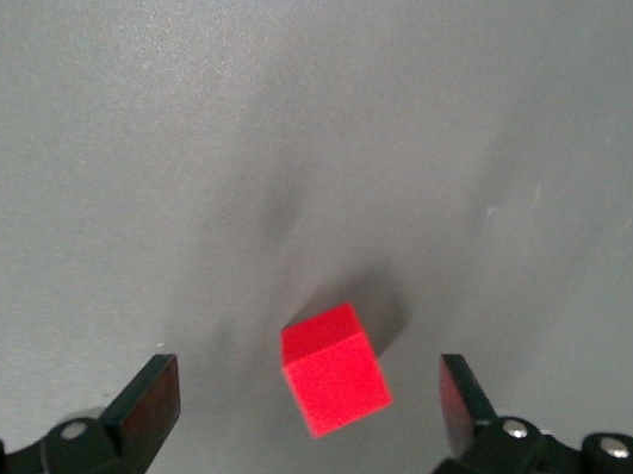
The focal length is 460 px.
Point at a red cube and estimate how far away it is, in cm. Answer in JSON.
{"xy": [333, 374], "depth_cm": 17.0}
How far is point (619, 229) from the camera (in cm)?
22.3
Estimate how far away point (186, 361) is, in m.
0.20
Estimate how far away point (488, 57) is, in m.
0.20
